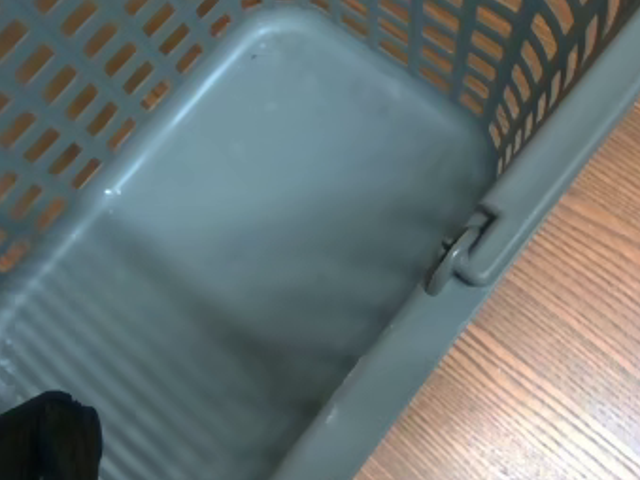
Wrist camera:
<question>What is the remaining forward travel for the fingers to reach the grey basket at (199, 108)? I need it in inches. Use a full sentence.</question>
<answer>Along the gripper's pointing direction, the grey basket at (199, 108) lies ahead of the fingertips by 14.5 in.</answer>
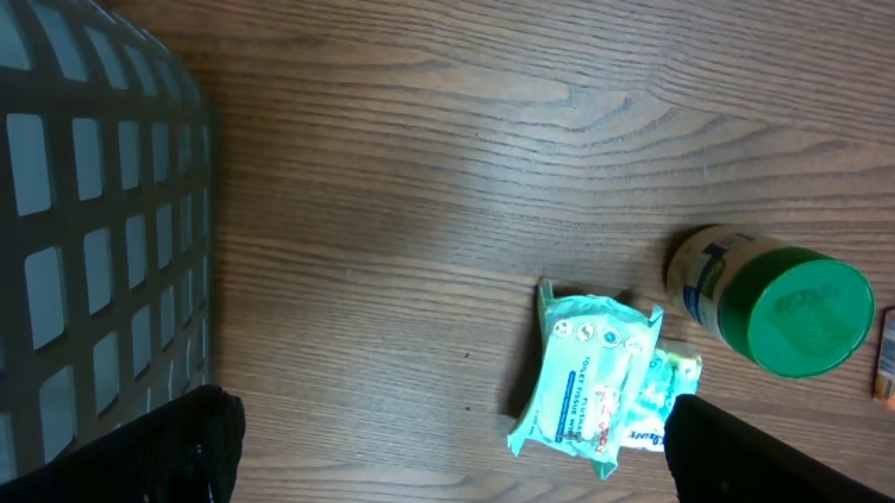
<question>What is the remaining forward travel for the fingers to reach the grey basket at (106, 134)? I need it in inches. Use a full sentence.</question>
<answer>Along the gripper's pointing direction, the grey basket at (106, 134) lies ahead of the fingertips by 2.8 in.</answer>
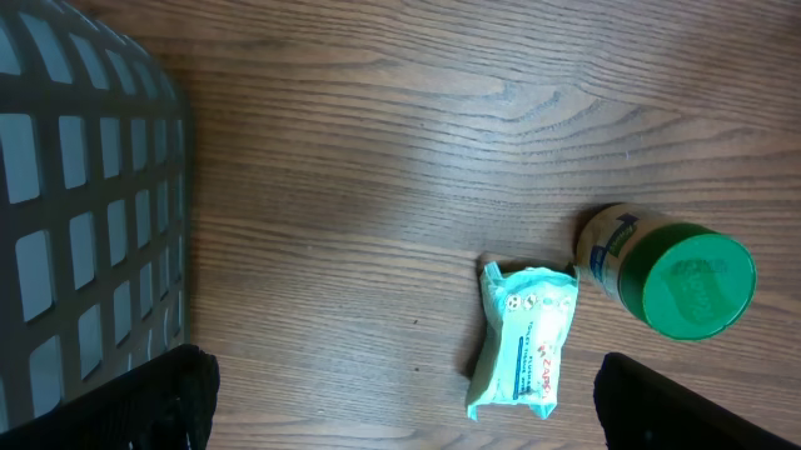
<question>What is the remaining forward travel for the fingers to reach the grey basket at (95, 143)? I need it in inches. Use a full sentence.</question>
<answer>Along the gripper's pointing direction, the grey basket at (95, 143) lies ahead of the fingertips by 2.9 in.</answer>
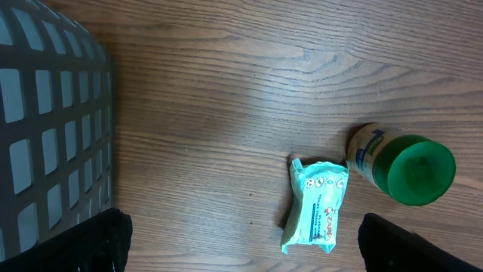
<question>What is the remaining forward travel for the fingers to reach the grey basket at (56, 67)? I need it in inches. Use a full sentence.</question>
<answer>Along the gripper's pointing direction, the grey basket at (56, 67) lies ahead of the fingertips by 3.0 in.</answer>
